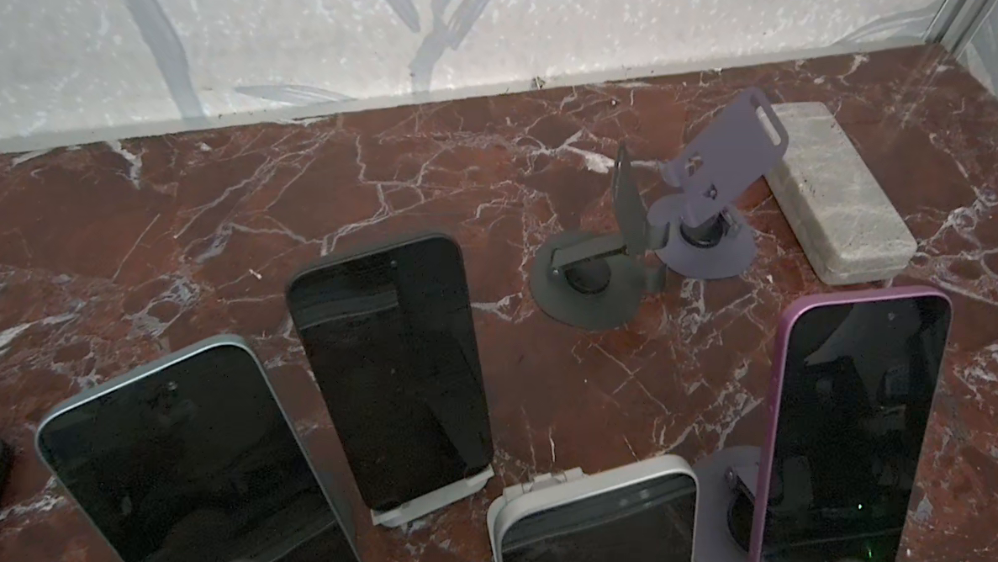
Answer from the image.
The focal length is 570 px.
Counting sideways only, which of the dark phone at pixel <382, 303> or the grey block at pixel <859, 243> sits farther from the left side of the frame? the grey block
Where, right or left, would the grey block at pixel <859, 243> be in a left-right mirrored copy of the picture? left
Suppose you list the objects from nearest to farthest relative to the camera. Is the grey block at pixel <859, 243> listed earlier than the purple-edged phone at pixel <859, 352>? no
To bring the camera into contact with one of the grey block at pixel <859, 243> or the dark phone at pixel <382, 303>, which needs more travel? the grey block
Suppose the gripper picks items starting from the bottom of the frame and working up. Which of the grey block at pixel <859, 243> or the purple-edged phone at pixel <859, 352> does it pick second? the grey block
